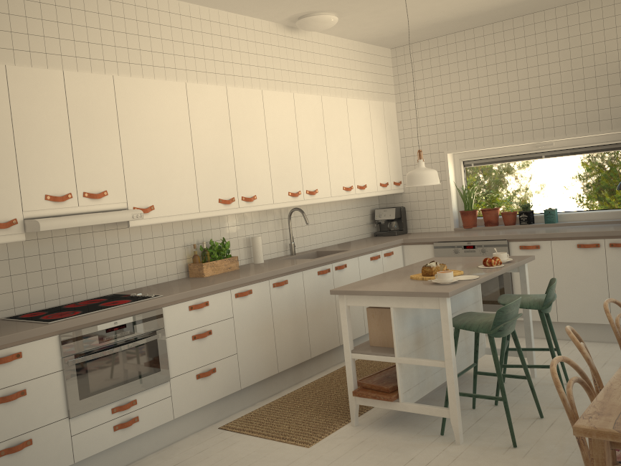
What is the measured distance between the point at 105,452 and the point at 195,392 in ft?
2.21

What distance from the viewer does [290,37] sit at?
5371mm

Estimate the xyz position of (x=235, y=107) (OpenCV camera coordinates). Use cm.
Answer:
(-57, -95, 479)

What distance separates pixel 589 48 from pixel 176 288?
13.4 ft

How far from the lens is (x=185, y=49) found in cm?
442

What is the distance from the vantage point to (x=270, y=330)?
4675mm

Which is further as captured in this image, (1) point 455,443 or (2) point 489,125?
(2) point 489,125

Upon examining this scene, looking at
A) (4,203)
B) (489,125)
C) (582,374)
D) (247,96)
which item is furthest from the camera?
(489,125)

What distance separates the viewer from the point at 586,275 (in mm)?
5249

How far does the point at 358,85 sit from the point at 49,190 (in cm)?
347

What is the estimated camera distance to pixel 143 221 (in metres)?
4.08

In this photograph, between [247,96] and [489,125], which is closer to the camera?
[247,96]

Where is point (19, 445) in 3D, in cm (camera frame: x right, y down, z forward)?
(-143, 105, 314)

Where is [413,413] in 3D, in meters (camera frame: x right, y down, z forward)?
(0.66, 1.15, 4.11)

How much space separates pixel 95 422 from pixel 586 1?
201 inches

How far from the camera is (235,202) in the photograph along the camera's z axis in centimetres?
475

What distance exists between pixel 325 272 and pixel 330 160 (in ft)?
3.67

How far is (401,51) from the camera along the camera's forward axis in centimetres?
663

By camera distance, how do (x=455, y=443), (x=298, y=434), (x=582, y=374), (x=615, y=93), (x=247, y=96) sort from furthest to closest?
(x=615, y=93) > (x=247, y=96) > (x=298, y=434) > (x=455, y=443) > (x=582, y=374)

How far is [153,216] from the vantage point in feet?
13.6

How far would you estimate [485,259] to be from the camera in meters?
4.22

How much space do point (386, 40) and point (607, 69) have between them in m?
2.04

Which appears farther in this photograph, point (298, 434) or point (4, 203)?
point (298, 434)
